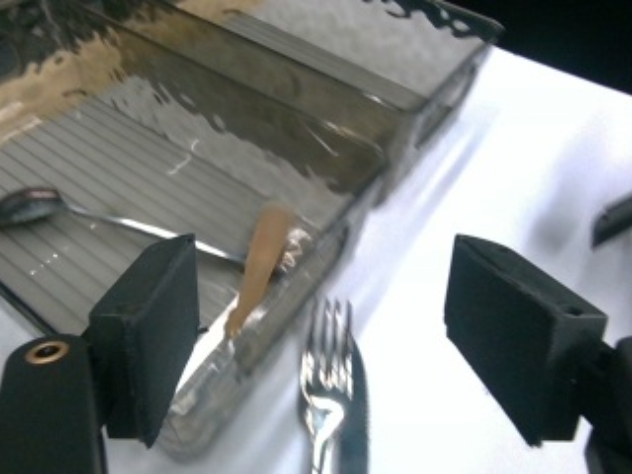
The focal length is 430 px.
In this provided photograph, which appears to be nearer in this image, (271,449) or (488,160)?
(271,449)

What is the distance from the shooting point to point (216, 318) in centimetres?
22.5

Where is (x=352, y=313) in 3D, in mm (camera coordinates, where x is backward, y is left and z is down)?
(-241, -20, 42)

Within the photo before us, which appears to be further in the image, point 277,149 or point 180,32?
point 180,32

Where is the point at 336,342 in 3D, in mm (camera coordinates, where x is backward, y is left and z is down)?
(-228, -11, 56)

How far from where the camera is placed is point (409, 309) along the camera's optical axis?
0.815ft

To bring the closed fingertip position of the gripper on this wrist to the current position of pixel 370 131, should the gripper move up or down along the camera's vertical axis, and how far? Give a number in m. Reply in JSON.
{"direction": "up", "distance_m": 0.068}

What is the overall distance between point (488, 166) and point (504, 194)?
27 millimetres

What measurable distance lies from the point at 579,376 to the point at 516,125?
341 mm

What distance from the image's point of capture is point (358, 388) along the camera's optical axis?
0.21 meters

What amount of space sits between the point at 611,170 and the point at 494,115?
9.7 cm

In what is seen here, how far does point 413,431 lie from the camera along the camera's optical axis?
0.21 m

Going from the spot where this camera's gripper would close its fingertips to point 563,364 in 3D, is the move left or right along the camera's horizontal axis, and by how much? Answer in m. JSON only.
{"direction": "right", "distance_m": 0.039}

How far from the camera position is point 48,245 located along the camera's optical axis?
0.24 metres

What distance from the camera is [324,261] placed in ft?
0.67

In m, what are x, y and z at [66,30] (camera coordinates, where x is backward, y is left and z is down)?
(-0.284, 0.174, -0.144)

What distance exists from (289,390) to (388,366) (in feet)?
0.17

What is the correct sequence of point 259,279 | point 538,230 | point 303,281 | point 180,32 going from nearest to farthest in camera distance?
point 303,281 → point 259,279 → point 180,32 → point 538,230

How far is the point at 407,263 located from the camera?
26.7cm

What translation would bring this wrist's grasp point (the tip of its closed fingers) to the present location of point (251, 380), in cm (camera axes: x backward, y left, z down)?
(-8.6, 3.2, 6.0)

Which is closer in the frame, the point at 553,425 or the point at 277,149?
the point at 553,425

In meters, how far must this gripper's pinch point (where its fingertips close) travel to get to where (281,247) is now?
0.13

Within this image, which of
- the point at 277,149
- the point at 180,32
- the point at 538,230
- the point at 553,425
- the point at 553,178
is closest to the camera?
the point at 553,425

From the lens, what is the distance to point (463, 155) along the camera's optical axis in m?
0.34

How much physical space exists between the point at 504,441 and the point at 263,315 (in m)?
0.14

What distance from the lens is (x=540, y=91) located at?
0.41 meters

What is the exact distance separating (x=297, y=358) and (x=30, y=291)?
0.15 meters
